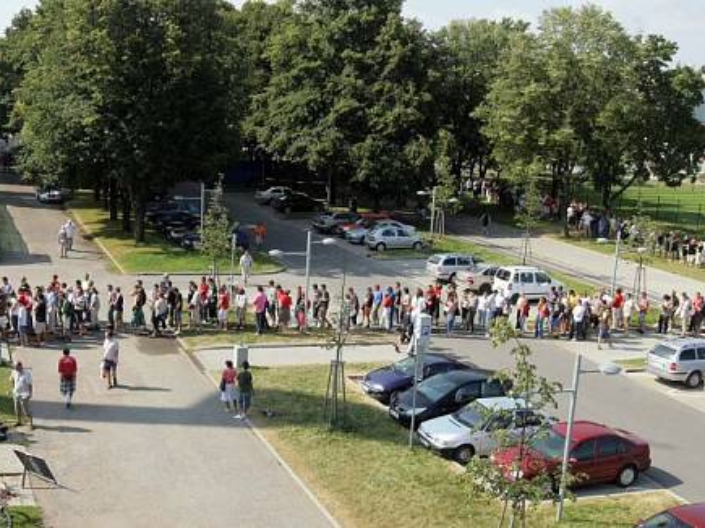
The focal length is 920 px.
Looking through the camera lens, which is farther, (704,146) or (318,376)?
(704,146)

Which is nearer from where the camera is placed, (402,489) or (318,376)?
(402,489)

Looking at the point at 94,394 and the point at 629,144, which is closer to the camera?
the point at 94,394

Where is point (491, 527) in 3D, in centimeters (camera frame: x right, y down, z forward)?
(238, 453, 1606)

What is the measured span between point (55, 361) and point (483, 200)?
1840 inches

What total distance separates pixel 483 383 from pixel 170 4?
1004 inches

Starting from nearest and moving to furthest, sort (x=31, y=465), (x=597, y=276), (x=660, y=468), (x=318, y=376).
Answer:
(x=31, y=465)
(x=660, y=468)
(x=318, y=376)
(x=597, y=276)

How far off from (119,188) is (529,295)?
2148 centimetres

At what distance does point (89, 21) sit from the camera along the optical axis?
38965 mm

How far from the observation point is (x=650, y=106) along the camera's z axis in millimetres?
50122

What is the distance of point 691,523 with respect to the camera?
1514cm

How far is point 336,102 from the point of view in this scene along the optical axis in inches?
2032

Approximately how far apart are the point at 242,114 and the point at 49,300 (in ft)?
87.4

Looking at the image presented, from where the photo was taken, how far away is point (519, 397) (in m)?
15.1

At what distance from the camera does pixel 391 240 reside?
4428cm

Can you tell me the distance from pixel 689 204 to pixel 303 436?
5889 centimetres

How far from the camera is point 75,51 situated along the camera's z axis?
39200 mm

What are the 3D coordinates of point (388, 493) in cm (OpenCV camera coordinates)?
(65, 425, 1719)

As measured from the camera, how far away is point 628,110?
1909 inches

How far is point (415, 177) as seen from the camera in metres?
50.9

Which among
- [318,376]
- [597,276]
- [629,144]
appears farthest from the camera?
[629,144]

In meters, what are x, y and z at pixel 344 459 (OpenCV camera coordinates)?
(-0.17, 3.95, 18.70)

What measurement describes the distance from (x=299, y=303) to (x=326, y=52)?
27.4 meters
